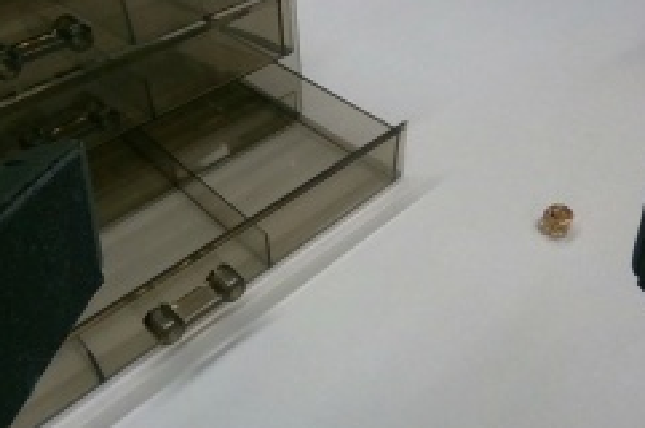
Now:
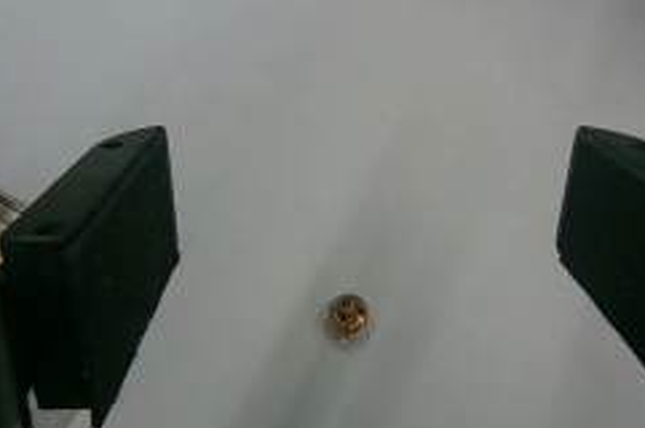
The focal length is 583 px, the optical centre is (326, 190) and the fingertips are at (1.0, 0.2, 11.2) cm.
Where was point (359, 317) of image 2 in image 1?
[567, 219]
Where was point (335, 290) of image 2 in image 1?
[550, 202]
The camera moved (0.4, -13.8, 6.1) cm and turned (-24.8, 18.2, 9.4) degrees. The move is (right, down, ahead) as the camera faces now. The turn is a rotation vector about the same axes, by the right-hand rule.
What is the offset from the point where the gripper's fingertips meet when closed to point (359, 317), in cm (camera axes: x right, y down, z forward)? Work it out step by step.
In image 1: (567, 219)
Lens distortion: small
With the camera's turn undone = (567, 219) rotated by (24.8, -18.2, -9.4) degrees = (359, -64)
Disparity in y = -64 − 317 = -381 px
Pixels from centre = -64 − 190 = -254 px
Depth = (focal length × move down − pixels from centre × move ahead) ÷ disparity = (583 × (-13.8) − (-254) × 6.1) ÷ (-381) = (-8045.4 − (-1549.4)) ÷ (-381) = -6496 ÷ (-381) = 17.0 cm
Right of the camera = (x − centre x) × depth ÷ focal length = (359 − 326) × 17.0 ÷ 583 = 1.0 cm
Down from the camera = (y − centre y) × depth ÷ focal length = (317 − 190) × 17.0 ÷ 583 = 3.7 cm
From the fingertips = (right, down, depth) − fingertips = (1.0, 3.7, 17.0) − (1.0, 0.2, 11.2) = (0.0, 3.5, 5.8) cm
Would closing now pinch that exact spot? no
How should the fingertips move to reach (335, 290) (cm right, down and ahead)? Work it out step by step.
In image 1: (550, 202)
Lens distortion: small
With the camera's turn undone = (550, 202) rotated by (24.8, -18.2, -9.4) degrees = (342, -81)
Disparity in y = -81 − 290 = -371 px
Pixels from centre = -81 − 190 = -271 px
Depth = (focal length × move down − pixels from centre × move ahead) ÷ disparity = (583 × (-13.8) − (-271) × 6.1) ÷ (-371) = (-8045.4 − (-1653.1)) ÷ (-371) = -6392.3 ÷ (-371) = 17.2 cm
Right of the camera = (x − centre x) × depth ÷ focal length = (335 − 326) × 17.2 ÷ 583 = 0.3 cm
Down from the camera = (y − centre y) × depth ÷ focal length = (290 − 190) × 17.2 ÷ 583 = 3.0 cm
From the fingertips = (right, down, depth) − fingertips = (0.3, 3.0, 17.2) − (1.0, 0.2, 11.2) = (-0.7, 2.8, 6.0) cm
Would closing now pinch that exact spot? no
